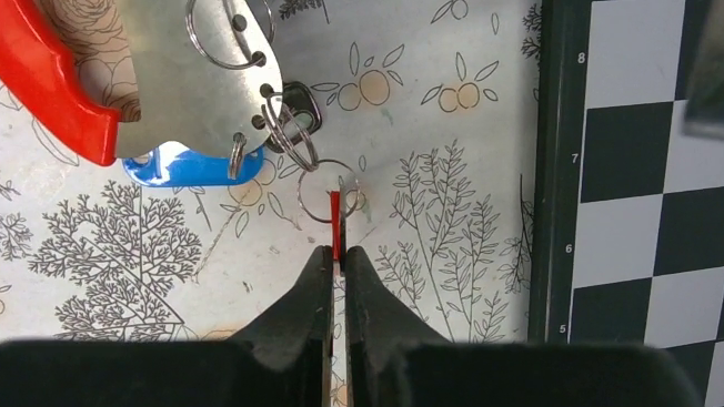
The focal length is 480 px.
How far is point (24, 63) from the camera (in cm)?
14.5
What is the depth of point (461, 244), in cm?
19.9
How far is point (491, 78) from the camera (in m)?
0.182
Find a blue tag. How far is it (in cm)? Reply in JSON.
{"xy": [177, 168], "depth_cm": 16.1}
